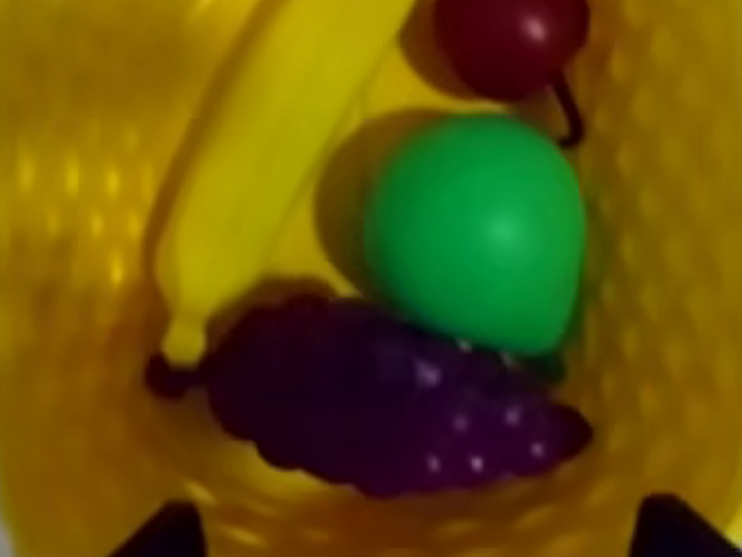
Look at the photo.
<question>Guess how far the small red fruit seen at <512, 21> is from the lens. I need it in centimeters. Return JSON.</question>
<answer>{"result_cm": 24.9}</answer>
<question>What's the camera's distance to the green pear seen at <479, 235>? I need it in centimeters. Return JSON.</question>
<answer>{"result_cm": 24.0}</answer>
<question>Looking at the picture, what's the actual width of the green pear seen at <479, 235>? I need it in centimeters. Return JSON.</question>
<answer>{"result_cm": 6.5}</answer>
